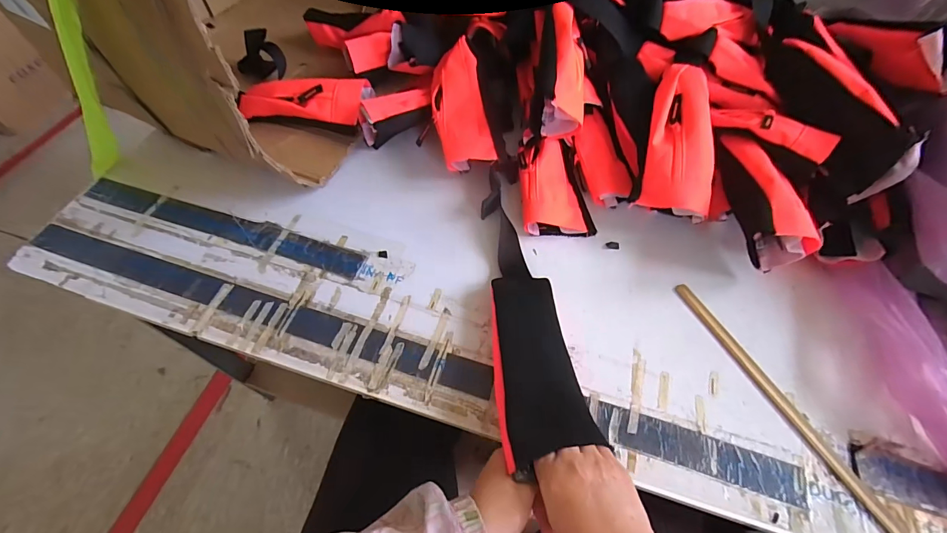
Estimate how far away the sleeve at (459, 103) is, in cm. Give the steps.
Opposite edges: (459, 38), (485, 161)
Actual span ≈ 19.3 cm
Span in the image = sqrt((485 - 459)^2 + (161 - 38)^2) = 126 px
Focal length ≈ 400 px
Depth = focal length * actual span / span in the image = 400 * 19.3 / 126 = 61.3 cm
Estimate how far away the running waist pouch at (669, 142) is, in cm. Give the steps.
Opposite edges: (699, 67), (672, 212)
Actual span ≈ 20.0 cm
Span in the image = sqrt((699 - 672)^2 + (212 - 67)^2) = 147 px
Depth = focal length * actual span / span in the image = 400 * 20.0 / 147 = 54.4 cm
